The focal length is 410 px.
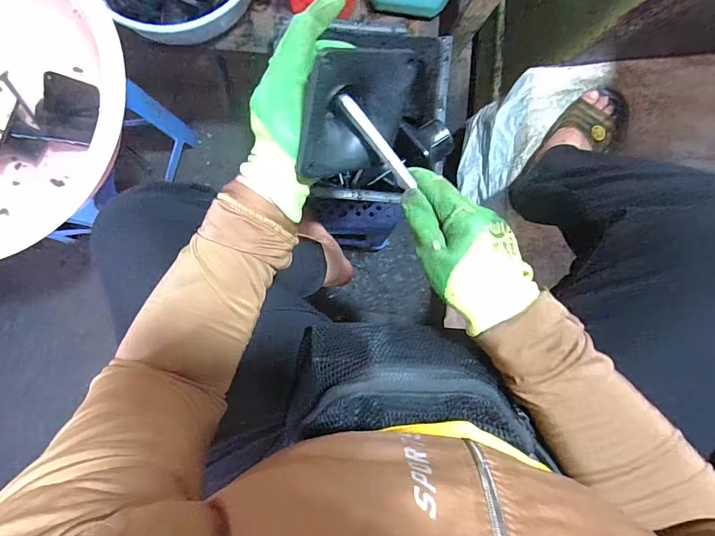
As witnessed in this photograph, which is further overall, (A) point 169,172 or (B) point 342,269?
(A) point 169,172

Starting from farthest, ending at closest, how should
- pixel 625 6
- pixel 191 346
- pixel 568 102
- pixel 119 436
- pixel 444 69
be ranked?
pixel 568 102, pixel 625 6, pixel 444 69, pixel 191 346, pixel 119 436

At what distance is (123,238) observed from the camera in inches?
40.06

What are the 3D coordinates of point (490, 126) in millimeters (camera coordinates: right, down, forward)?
(266, -289, 879)

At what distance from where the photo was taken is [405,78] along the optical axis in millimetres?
325

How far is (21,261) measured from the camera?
0.933 m

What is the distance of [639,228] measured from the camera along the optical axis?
0.455 m

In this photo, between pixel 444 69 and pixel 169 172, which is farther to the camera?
pixel 169 172

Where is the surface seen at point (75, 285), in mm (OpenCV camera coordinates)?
(-750, 47, 1025)

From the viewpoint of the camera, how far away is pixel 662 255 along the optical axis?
1.438 ft

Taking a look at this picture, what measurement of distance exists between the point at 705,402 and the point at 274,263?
0.401 meters

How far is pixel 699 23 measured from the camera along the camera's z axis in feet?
2.271

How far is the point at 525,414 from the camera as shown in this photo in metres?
0.335

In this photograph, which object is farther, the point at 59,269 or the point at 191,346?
the point at 59,269

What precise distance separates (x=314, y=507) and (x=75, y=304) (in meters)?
1.146

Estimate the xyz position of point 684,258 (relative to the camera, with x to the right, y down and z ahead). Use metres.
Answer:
(0.301, -0.009, 0.422)

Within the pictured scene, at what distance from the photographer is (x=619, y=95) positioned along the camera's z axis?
0.749 metres

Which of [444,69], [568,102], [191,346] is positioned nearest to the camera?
[191,346]

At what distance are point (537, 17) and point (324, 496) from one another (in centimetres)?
98.6

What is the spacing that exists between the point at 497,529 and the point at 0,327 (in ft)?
4.102

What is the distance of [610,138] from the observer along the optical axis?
742 millimetres

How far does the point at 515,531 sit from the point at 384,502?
5.8 centimetres

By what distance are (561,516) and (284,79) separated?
1.008 feet
